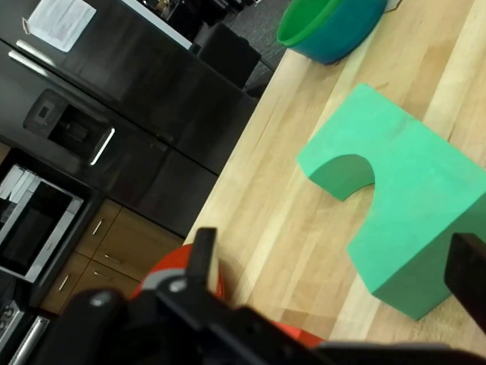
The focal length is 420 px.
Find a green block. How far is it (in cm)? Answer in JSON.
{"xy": [422, 187], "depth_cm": 20.4}
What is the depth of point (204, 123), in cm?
211.6
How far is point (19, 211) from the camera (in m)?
1.893
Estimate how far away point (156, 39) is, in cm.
199.2
